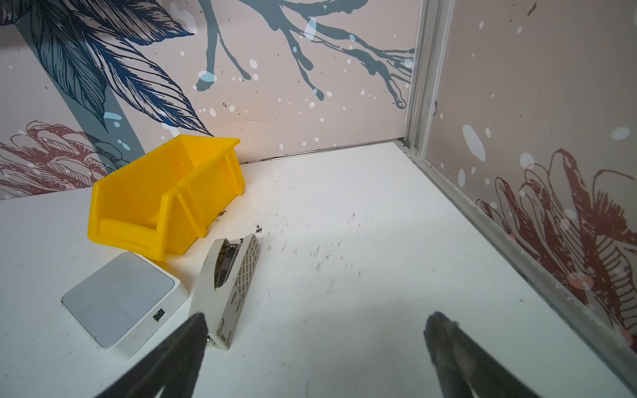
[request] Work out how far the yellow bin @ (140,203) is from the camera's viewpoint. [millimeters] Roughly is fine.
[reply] approximately 317 millimetres
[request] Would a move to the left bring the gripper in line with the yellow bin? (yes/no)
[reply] yes
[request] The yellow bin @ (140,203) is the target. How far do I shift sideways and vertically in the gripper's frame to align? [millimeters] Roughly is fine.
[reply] 248 millimetres left, then 65 millimetres down
